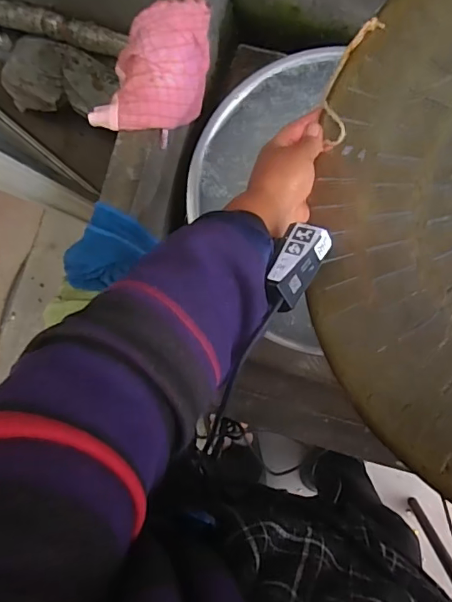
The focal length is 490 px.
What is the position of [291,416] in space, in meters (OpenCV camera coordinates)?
(0.069, 0.122, 0.510)

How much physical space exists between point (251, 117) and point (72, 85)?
57.2 centimetres

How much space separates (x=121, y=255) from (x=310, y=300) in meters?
0.203

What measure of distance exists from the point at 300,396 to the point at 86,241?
288 millimetres

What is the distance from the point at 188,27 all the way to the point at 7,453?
467 millimetres

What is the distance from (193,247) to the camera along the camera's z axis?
349 mm

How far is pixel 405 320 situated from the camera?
419mm

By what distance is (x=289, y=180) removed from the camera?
0.429 meters

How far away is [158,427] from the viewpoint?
29.4 centimetres

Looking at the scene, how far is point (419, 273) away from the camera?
1.350ft

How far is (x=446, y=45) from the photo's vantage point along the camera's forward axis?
1.313 ft

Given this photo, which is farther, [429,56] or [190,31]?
[190,31]

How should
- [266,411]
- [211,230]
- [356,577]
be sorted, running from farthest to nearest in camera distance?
[266,411]
[211,230]
[356,577]

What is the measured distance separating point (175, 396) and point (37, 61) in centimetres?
96.2

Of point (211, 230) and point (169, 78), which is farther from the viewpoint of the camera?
point (169, 78)

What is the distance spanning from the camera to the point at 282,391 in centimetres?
54.6

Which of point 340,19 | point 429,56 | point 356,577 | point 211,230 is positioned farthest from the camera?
point 340,19

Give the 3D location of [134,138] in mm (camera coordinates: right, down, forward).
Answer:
(-96, -172, 529)

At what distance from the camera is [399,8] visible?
43.5 cm

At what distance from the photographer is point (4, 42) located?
1.085 m

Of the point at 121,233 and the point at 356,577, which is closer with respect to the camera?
the point at 356,577

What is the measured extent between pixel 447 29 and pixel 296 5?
26.5 centimetres

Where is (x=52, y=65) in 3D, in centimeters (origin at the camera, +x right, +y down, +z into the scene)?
(-34.9, -47.8, 102.5)
